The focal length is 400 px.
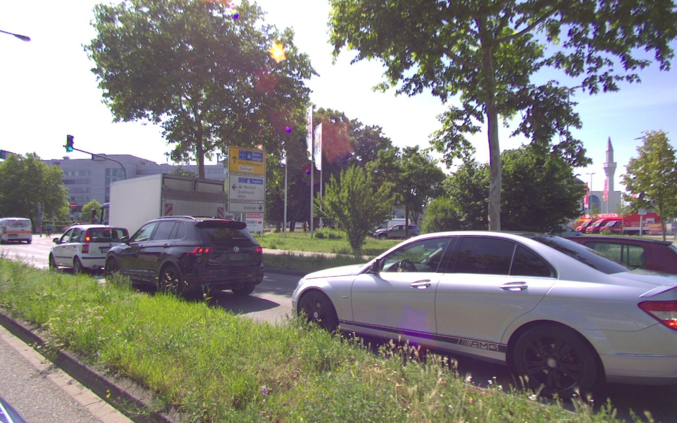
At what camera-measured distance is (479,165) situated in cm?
1917

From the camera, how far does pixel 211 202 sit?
14.6 metres

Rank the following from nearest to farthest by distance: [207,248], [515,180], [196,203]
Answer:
[207,248] → [196,203] → [515,180]

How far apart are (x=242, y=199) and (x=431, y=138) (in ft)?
28.2

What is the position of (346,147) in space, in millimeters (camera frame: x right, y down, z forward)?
(1078, -8950, 57965)

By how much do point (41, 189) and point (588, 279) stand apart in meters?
95.8

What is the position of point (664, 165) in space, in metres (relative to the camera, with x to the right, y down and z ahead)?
(16.19, -2.22, 20.67)

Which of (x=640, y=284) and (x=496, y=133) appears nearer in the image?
(x=640, y=284)

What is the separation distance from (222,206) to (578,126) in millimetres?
12175

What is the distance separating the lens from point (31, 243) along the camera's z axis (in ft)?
100

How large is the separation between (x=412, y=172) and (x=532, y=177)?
11.5 metres

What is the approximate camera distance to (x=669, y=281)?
315 cm

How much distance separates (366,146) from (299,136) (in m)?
59.7

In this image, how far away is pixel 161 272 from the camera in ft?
25.2

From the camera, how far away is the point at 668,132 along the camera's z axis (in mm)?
20944

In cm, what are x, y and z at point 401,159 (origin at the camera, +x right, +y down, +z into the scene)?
(482, -389, 3129)

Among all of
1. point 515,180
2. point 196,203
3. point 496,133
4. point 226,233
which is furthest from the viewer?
point 515,180

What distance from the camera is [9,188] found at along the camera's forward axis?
7562 cm

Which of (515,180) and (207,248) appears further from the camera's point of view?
(515,180)

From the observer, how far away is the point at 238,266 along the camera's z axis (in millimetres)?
7591

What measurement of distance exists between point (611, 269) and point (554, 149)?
1105 centimetres

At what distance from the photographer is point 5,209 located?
7521cm

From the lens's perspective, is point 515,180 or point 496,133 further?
point 515,180
